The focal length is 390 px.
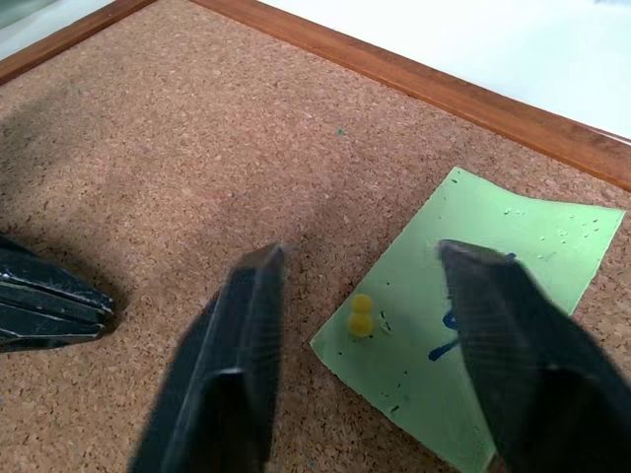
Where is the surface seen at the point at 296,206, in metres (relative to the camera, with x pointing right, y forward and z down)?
(-0.005, 0.135, -0.010)

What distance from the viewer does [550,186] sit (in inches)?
5.08

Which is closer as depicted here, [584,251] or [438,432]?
[438,432]

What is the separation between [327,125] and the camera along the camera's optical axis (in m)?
0.16

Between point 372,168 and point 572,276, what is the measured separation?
7.1 cm

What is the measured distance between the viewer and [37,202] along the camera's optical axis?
15.0 cm

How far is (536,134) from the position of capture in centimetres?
14.0

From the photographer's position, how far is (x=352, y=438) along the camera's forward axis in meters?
0.09

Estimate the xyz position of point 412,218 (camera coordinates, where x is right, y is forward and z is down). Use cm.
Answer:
(3.3, 12.7, -0.6)

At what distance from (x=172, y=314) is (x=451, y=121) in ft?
0.40

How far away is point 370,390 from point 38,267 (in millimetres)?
99

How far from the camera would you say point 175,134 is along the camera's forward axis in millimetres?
163

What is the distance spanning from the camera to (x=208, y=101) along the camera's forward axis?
17.3cm

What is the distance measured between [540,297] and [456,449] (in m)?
0.04

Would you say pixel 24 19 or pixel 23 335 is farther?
pixel 24 19

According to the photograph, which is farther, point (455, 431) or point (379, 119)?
point (379, 119)

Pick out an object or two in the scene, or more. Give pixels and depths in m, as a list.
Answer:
- green note (414,305): 0.111 m
- yellow pushpin (361,315): 0.109 m

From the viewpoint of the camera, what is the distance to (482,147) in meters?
0.14
